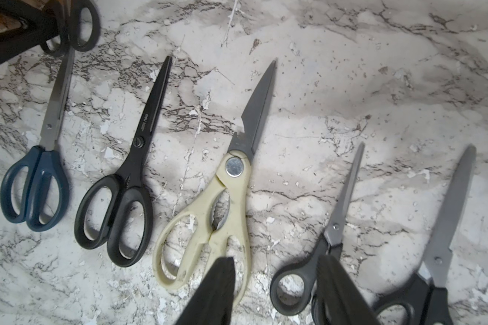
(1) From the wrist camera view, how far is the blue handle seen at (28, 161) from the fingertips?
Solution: 10.4 in in a straight line.
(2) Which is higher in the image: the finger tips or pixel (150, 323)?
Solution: The finger tips are higher in the image.
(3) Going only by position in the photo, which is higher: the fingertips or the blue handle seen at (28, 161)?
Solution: The blue handle seen at (28, 161) is higher in the photo.
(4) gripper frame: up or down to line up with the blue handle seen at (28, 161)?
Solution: It's down in the gripper's frame.
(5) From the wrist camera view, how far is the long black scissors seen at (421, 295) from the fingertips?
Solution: 5.9 in in a straight line.
